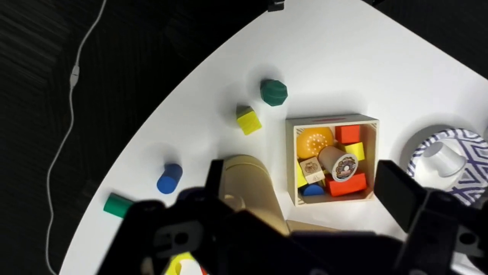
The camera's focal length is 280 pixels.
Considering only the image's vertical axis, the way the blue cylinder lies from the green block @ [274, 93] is down.
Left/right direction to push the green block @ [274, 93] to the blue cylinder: left.
